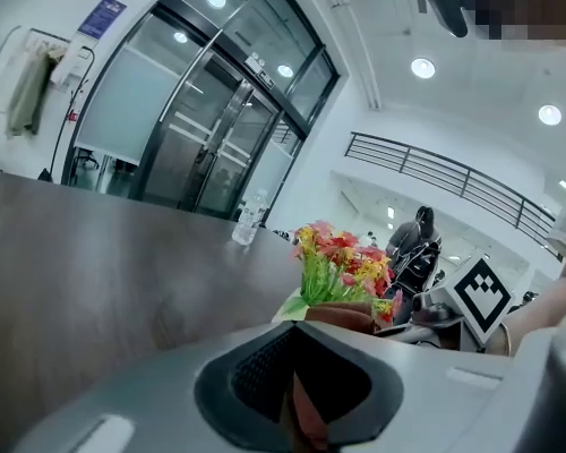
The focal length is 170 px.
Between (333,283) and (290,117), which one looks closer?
(333,283)

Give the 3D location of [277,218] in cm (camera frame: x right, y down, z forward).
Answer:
(-11.3, -18.9, 373.9)

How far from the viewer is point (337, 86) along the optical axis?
3.462 m

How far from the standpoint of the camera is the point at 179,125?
195.4 centimetres

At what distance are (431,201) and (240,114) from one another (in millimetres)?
4247

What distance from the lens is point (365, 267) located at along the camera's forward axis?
218 mm

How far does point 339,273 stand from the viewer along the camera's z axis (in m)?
0.220

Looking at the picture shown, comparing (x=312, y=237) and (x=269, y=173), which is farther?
(x=269, y=173)

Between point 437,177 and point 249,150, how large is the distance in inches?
164.78

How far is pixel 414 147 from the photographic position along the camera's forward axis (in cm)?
341.8

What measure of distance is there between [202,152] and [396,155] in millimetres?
4353

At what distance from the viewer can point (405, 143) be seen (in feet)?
11.808

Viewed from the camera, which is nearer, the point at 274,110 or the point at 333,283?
the point at 333,283

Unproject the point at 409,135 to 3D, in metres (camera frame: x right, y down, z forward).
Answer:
(3.274, -2.473, 3.584)

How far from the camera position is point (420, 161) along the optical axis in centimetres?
335.8

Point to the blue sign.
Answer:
(103, 17)

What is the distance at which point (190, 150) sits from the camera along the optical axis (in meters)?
2.226

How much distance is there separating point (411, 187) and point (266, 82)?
3.726 metres
